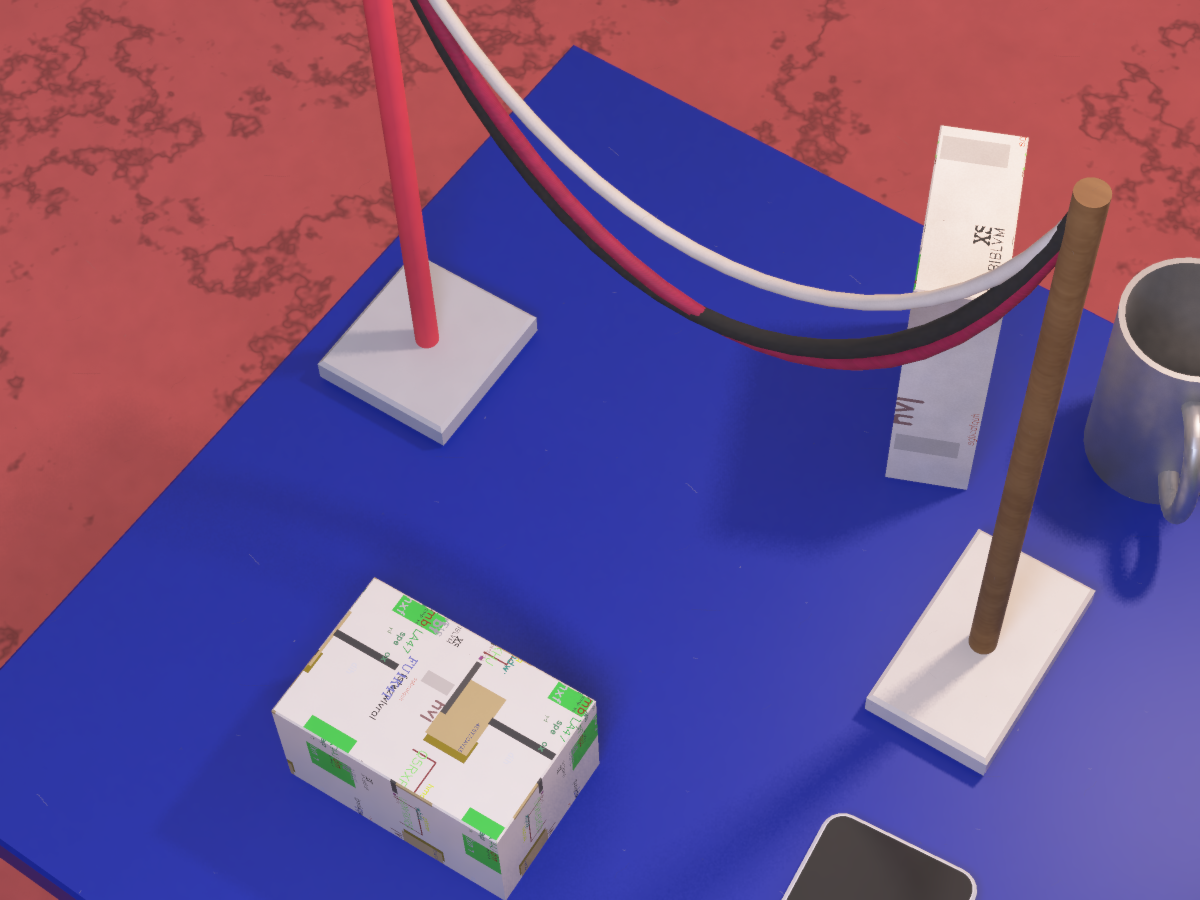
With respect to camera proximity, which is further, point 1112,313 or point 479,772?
point 1112,313

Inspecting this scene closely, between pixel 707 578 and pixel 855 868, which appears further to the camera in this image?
pixel 707 578

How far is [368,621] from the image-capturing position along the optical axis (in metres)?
1.049

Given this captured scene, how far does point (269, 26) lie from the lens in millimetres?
2129

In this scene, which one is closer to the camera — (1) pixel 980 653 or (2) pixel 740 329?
(2) pixel 740 329

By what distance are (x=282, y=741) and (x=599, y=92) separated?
0.426 m

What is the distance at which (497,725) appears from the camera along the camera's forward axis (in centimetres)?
102.1

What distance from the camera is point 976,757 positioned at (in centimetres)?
106.4

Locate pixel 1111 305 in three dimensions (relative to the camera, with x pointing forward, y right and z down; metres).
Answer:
(1.946, 0.418, -0.118)

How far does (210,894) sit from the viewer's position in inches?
41.44

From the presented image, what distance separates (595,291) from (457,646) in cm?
25.4

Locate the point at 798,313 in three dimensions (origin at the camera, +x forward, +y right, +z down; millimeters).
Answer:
(1212, 101, -69)

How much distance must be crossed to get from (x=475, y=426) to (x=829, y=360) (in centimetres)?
25.2

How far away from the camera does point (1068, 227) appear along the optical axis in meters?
0.826

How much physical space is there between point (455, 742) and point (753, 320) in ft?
1.002

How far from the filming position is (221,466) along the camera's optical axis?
1171 mm

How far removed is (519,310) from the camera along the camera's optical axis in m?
1.199
